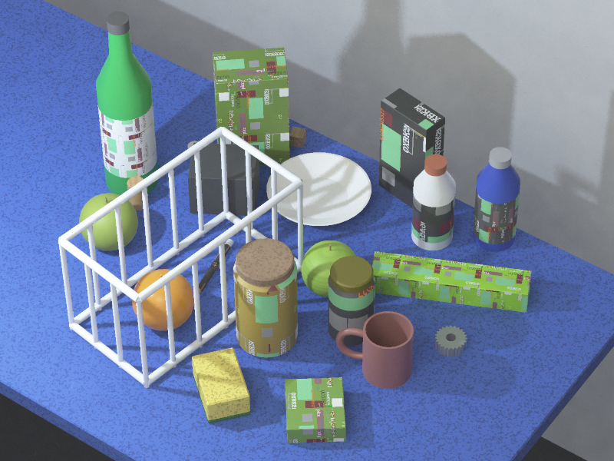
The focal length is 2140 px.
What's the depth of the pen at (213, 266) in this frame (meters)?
2.95

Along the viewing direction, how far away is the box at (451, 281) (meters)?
2.89

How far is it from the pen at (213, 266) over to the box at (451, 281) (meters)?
0.33

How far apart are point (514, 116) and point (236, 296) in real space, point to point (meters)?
0.74

